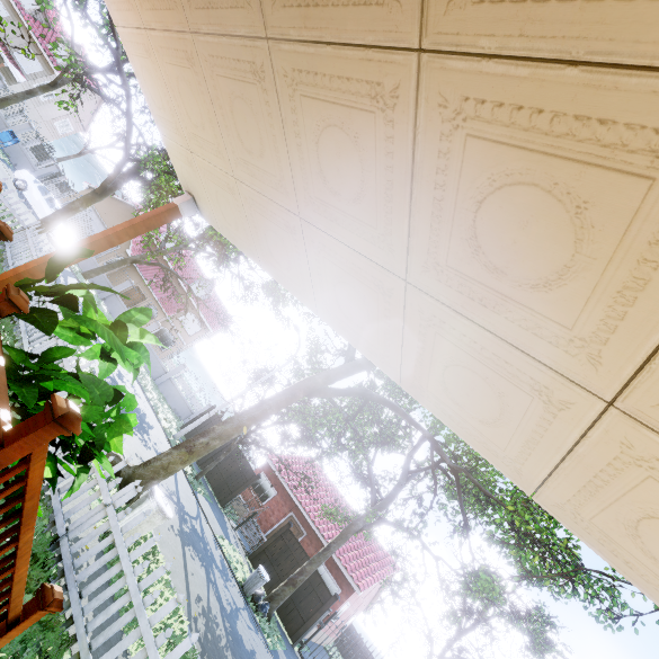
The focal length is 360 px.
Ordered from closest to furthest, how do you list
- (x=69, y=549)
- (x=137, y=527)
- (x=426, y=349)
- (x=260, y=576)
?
(x=426, y=349) < (x=69, y=549) < (x=137, y=527) < (x=260, y=576)

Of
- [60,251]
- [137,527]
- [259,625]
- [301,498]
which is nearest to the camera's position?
[60,251]

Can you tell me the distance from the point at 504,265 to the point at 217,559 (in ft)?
49.4

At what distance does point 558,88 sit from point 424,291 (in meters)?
1.00

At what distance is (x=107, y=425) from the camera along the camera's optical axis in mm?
3229

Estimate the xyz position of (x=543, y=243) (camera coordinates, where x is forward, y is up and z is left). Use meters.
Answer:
(1.23, 0.29, -0.72)

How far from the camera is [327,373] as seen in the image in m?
9.78

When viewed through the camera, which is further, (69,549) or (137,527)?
(137,527)

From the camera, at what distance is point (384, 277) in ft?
6.82

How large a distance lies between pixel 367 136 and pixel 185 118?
2540mm

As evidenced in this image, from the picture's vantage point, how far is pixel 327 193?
6.86 feet

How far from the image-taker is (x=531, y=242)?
126 cm

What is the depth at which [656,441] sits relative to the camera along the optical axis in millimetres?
1292

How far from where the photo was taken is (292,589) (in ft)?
47.7

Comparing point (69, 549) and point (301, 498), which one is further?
point (301, 498)

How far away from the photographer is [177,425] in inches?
947

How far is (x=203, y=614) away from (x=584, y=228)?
10769mm

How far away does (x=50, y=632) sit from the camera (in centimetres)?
357

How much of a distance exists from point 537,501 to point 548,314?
1265 millimetres

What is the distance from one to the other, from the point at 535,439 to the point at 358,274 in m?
1.30

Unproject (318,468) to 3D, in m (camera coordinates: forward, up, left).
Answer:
(30.50, -11.64, 0.99)

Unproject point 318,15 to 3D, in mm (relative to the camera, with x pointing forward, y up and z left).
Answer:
(1462, 1291, 48)

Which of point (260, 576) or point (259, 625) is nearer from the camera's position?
point (259, 625)
